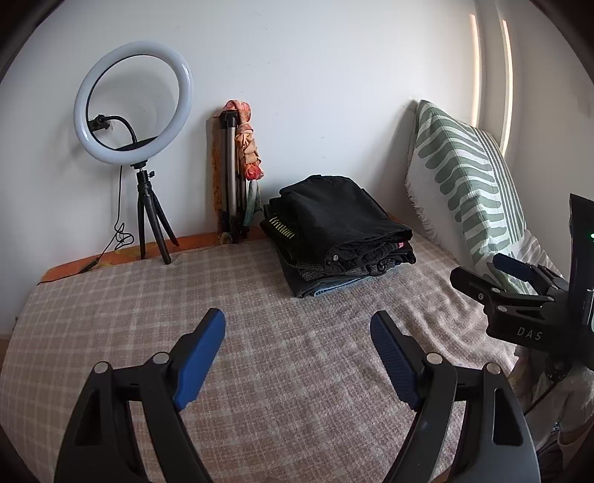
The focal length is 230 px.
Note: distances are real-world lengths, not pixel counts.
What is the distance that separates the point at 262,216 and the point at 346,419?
1.589ft

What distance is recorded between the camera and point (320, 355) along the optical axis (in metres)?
0.289

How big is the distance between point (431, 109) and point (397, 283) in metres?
0.541

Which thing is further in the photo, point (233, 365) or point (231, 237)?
point (231, 237)

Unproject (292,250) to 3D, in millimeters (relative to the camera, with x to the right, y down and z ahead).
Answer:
(-5, 1, 363)

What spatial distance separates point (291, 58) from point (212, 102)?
0.214 meters

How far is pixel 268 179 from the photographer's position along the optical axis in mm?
548

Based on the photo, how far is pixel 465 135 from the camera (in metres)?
0.518

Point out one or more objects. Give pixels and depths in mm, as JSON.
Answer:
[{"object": "small tripod", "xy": [146, 191], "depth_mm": 375}, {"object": "orange cloth", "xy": [248, 146], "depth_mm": 421}, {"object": "beige checked blanket", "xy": [260, 334], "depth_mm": 316}]

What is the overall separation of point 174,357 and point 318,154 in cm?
57.5

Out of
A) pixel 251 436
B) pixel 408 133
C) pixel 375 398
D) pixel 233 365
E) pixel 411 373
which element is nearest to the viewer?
pixel 411 373

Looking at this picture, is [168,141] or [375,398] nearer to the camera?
[375,398]

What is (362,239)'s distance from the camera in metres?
0.296

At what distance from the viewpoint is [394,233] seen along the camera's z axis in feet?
1.084

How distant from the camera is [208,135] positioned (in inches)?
17.09

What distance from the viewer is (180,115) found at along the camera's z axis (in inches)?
12.82

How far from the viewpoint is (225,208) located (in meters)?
0.496

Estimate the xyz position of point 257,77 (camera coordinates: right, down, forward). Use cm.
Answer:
(-8.4, -38.5, 39.7)
